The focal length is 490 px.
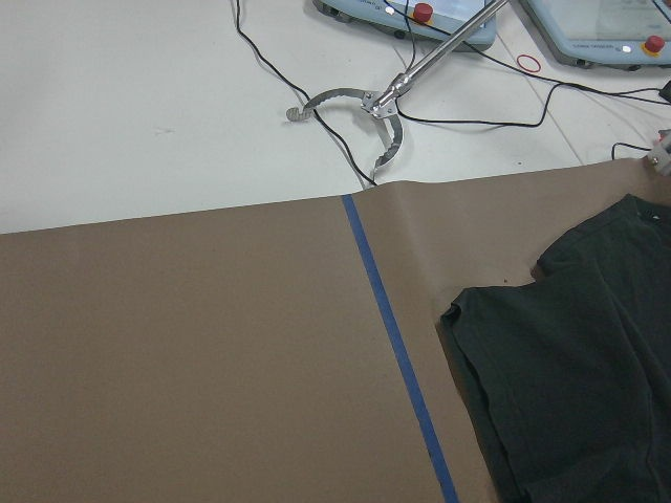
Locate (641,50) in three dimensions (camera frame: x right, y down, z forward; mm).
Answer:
(519, -347, 825)

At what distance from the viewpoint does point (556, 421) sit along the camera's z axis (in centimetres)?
38.1

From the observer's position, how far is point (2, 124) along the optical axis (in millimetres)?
563

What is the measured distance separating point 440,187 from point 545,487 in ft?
0.904

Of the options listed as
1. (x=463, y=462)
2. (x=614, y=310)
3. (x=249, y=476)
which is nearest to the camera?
(x=249, y=476)

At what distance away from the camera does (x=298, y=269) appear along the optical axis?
1.351 feet

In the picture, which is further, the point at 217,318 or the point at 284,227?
the point at 284,227

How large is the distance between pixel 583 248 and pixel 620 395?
0.144 metres

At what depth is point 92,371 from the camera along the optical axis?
343 millimetres

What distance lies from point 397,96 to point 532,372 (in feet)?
1.389

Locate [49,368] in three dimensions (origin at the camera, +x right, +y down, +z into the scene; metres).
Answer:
(-0.199, 0.080, 0.339)

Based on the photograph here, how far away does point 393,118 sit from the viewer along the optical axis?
648 mm

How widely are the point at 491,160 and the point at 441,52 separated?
18.0 centimetres

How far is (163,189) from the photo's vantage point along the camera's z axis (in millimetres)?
556

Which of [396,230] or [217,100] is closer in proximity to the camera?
[396,230]

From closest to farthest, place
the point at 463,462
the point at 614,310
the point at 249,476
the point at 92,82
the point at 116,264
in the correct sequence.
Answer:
the point at 249,476, the point at 463,462, the point at 116,264, the point at 614,310, the point at 92,82

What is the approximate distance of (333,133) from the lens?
64.6cm

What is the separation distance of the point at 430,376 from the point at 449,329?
4.4 centimetres

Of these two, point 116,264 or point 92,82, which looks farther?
point 92,82

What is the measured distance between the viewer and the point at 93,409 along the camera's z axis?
330 millimetres

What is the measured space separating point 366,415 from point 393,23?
24.28 inches

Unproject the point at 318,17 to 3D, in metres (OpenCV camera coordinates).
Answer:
(-0.028, -0.375, 0.770)

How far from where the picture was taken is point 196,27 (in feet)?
2.321
